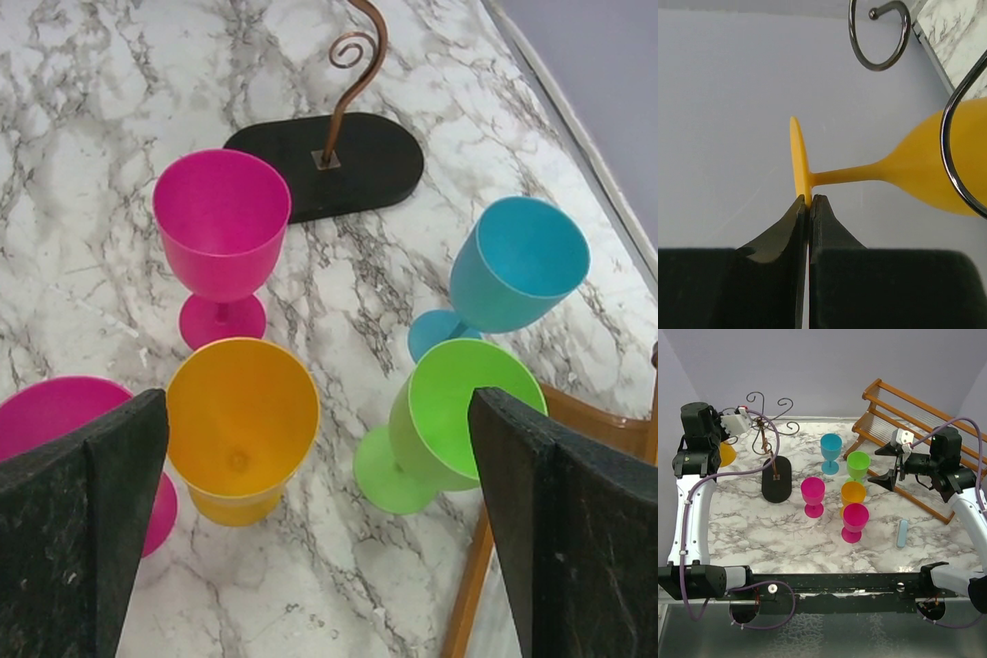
How far is the orange cup near column 241, row 412 displaced sideways from the gripper fingers?
(a) 5.6cm left
(b) 5.6cm right
-> (a)
How far in front of the end effector tip, along its axis, is the orange cup near column 241, row 412?
(a) 16.7cm
(b) 5.8cm
(c) 9.9cm
(d) 28.3cm
-> (c)
